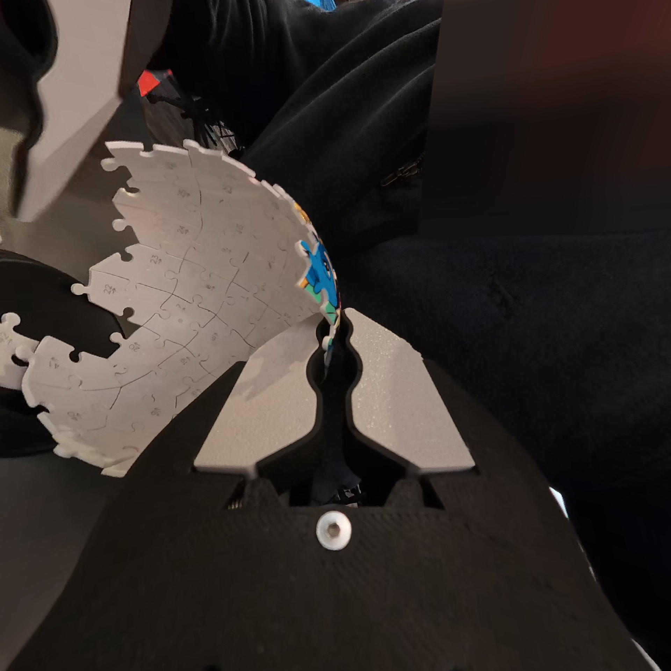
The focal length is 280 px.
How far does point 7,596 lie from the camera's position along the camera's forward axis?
0.09m

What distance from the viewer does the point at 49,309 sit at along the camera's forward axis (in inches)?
5.06

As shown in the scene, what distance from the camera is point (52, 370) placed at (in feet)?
0.39

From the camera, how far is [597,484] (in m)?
0.17

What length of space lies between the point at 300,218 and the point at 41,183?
102mm

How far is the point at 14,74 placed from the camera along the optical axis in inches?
6.37

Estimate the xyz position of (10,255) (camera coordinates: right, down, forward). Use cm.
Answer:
(-13.9, -3.4, 12.0)

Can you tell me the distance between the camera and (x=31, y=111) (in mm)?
104

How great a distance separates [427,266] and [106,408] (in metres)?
0.20

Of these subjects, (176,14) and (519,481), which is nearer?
(519,481)

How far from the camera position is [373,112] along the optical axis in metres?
0.23

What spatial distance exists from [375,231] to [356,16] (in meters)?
0.26

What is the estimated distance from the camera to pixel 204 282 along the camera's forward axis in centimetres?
16.8

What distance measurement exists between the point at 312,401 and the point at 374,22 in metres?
0.36

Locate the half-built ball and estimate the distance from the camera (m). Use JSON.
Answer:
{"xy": [189, 290], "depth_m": 0.167}

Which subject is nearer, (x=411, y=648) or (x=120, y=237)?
(x=411, y=648)

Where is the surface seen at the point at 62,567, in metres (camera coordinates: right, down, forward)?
(-0.106, 0.090, 0.110)

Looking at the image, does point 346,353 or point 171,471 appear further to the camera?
point 346,353
